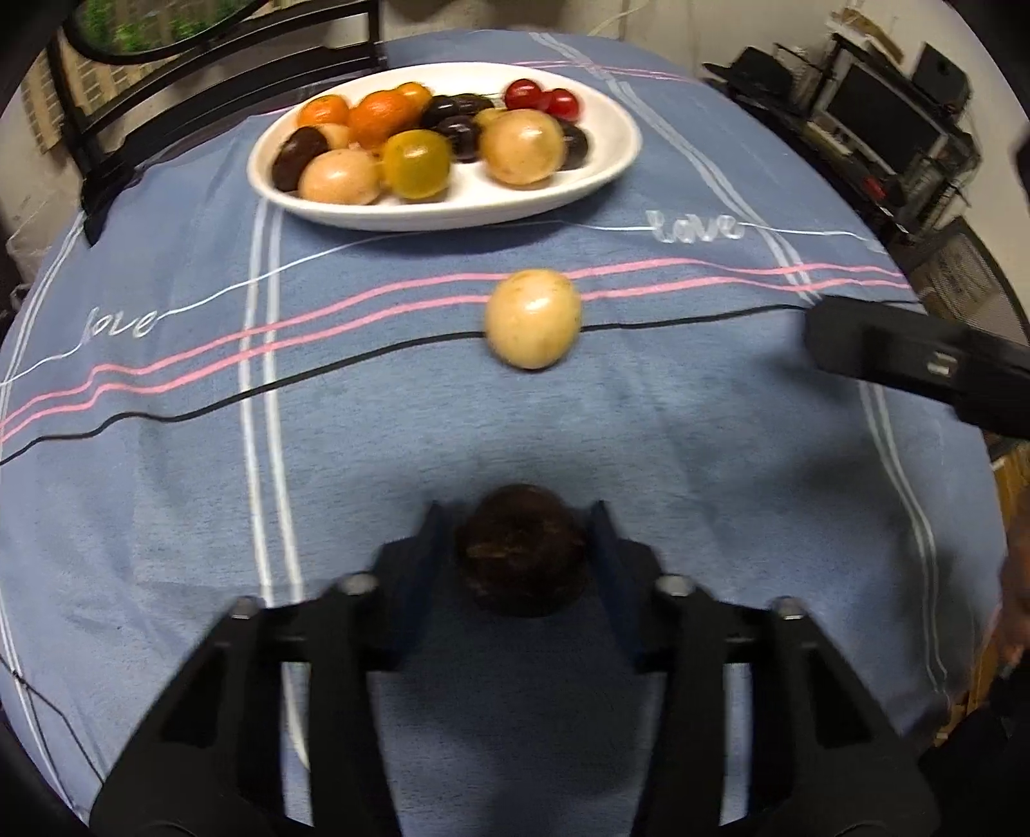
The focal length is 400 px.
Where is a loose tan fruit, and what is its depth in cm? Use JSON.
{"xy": [533, 319], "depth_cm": 13.6}
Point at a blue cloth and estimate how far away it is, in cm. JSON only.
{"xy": [676, 438], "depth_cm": 15.0}
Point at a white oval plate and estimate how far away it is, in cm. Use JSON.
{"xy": [580, 187], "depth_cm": 16.2}
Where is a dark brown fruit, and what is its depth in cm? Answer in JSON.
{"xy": [522, 551], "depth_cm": 10.8}
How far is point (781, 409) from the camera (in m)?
0.158
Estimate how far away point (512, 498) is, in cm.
11.9
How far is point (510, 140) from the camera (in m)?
0.173
